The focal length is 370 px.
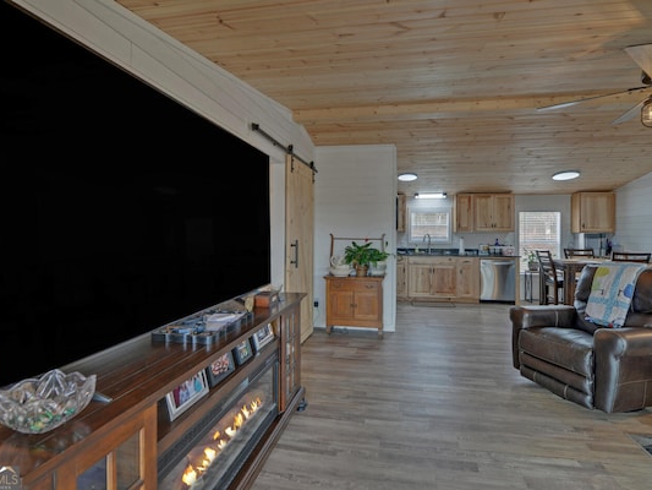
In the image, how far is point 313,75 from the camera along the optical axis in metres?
3.08

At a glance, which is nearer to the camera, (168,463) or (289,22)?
(168,463)

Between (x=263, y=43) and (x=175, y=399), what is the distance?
2.27 meters

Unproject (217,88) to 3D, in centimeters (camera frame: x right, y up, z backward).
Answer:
(-79, 114, -272)

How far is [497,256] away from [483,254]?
0.34 metres

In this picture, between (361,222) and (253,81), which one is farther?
(361,222)

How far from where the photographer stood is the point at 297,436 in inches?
91.9

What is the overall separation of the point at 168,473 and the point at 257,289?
137cm

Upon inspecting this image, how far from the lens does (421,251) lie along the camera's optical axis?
295 inches

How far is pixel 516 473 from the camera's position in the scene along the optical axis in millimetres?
1937

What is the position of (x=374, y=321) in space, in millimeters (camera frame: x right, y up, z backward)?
(612, -948, -4547)

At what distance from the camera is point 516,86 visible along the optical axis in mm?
3207

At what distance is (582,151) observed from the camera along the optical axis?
486cm

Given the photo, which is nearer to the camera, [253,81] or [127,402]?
[127,402]

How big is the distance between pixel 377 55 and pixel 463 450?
8.82 ft

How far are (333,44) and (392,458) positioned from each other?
2665 mm

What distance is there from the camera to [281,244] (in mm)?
3884

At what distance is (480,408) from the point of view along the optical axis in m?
2.66

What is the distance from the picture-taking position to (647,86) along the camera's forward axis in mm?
2550

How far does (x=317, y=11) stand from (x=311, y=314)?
11.1ft

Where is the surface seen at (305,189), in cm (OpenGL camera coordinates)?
(-25, 68, -451)

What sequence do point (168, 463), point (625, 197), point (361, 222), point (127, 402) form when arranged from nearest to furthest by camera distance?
point (127, 402)
point (168, 463)
point (361, 222)
point (625, 197)

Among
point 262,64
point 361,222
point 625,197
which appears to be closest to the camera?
point 262,64
